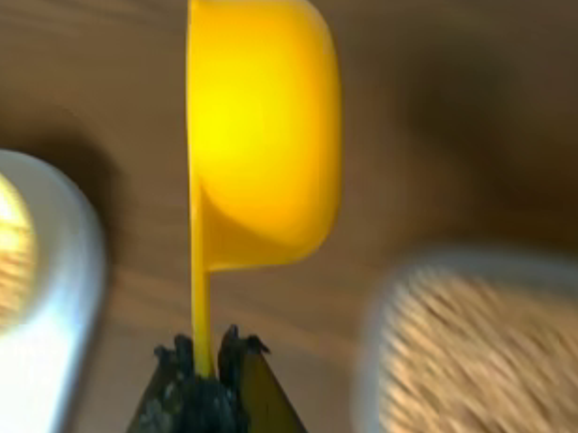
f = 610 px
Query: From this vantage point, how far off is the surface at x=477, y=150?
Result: ~383 mm
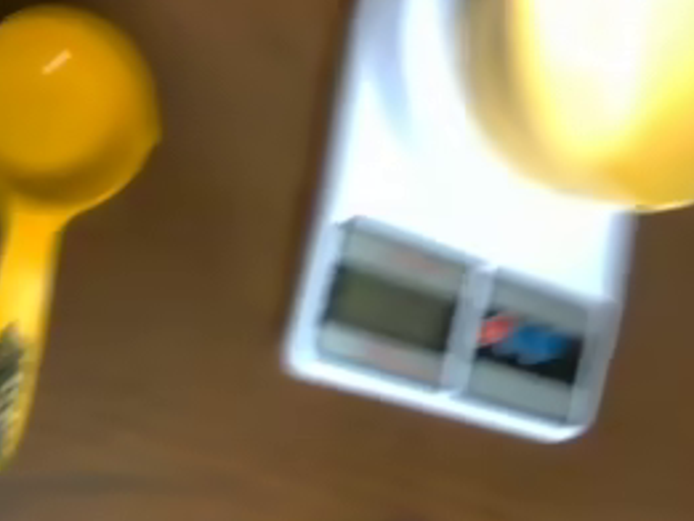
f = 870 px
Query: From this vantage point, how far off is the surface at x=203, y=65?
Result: ~337 mm
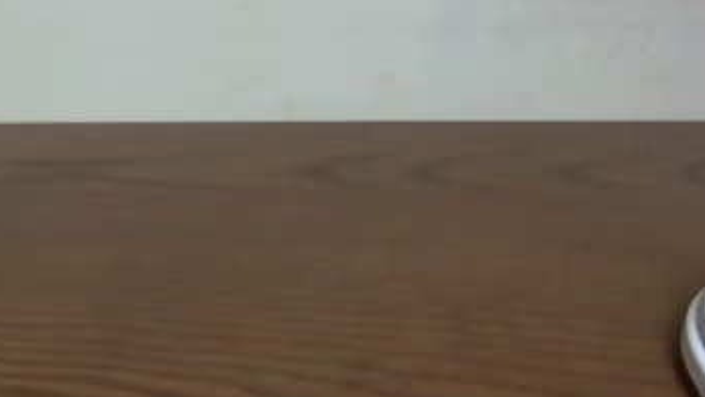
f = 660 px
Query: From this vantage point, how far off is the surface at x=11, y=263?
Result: ~405 mm
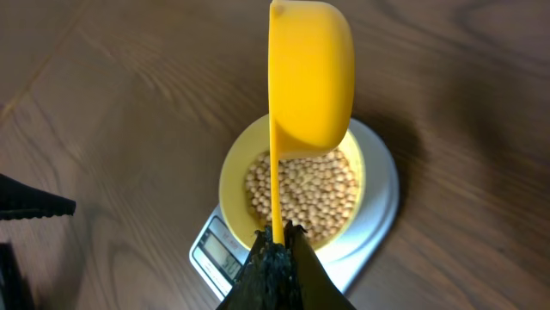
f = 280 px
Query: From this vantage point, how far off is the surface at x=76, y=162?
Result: ~490 mm
